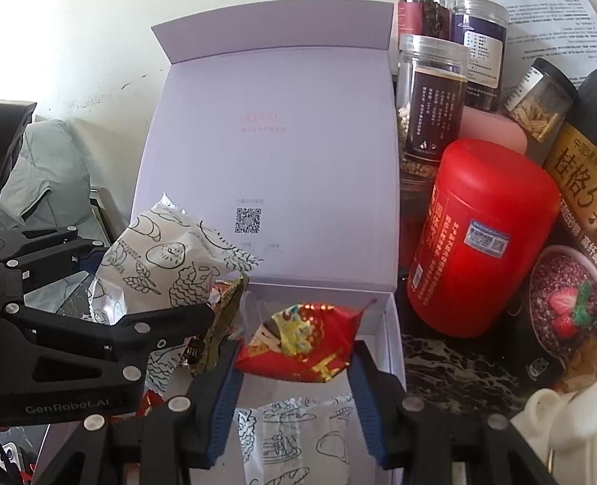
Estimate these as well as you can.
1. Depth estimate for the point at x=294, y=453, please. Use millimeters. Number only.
124
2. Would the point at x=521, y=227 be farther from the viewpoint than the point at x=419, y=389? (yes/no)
No
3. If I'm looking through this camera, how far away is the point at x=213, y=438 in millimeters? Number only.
60
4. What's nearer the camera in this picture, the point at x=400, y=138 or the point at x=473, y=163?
point at x=473, y=163
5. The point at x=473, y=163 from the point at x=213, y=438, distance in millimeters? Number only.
201
